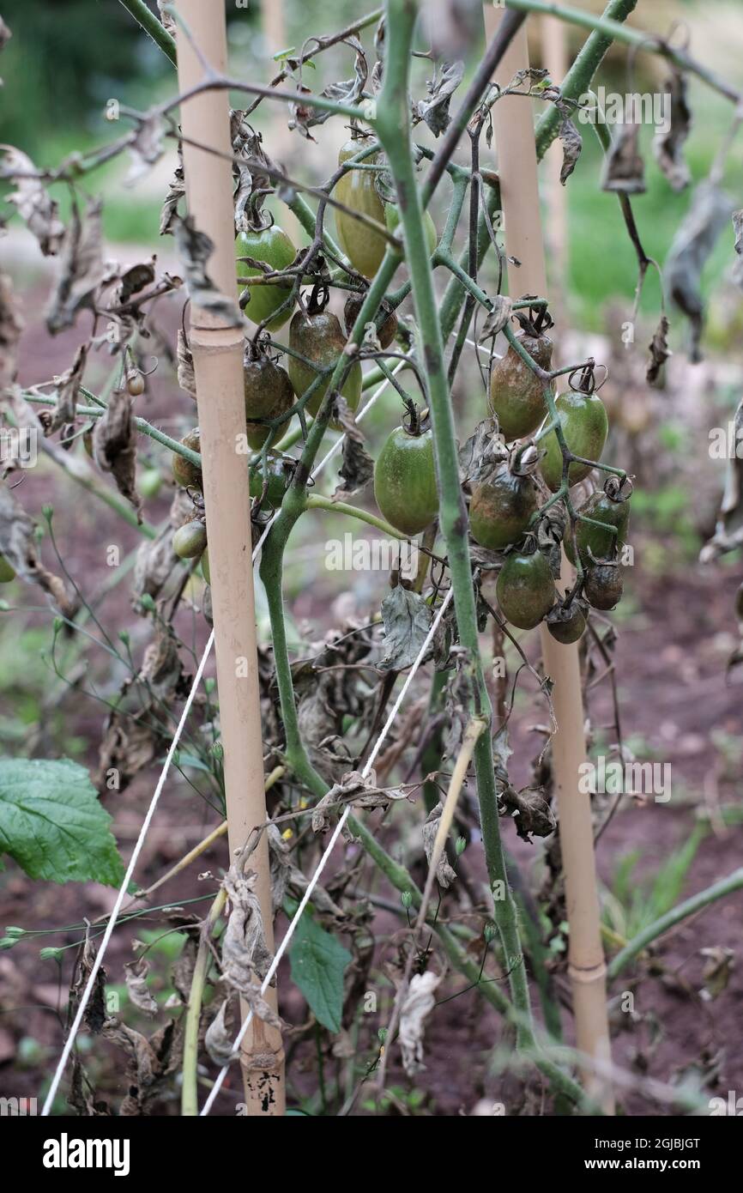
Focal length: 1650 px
Which has the larger depth value, the brown shriveled leaf seen at (x=694, y=256) or the green tomato seen at (x=364, y=204)? -> green tomato
Measure the straight-line distance from the green stem seen at (x=197, y=1009) to the large green leaf seen at (x=320, y=971). Answer in mm. -> 89
Please, the length of the green tomato seen at (x=364, y=204) (mm)? -> 55
If I'm looking through this camera, how far away is the green stem seen at (x=197, y=1009) (mm)? -> 663
